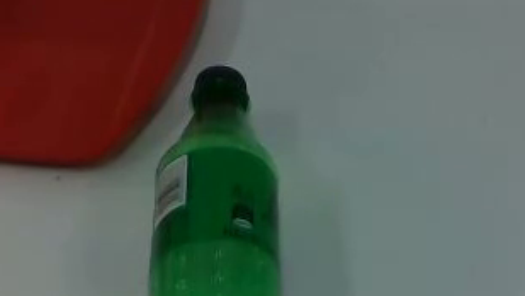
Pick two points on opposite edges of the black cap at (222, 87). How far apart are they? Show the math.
Physical span: about 2.8 cm
Edge pixels: (194, 89), (246, 87)
Span in the image = sqrt((246 - 194)^2 + (89 - 87)^2) = 52 px
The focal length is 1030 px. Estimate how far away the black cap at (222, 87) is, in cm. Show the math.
Depth = focal length * physical span / span in the image = 1030 * 2.8 / 52 = 55.5 cm
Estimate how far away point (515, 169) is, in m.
0.563
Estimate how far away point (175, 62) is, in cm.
61.4
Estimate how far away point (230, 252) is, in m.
0.448
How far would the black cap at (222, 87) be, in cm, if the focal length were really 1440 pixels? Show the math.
Depth = focal length * physical span / span in the image = 1440 * 2.8 / 52 = 77.5 cm
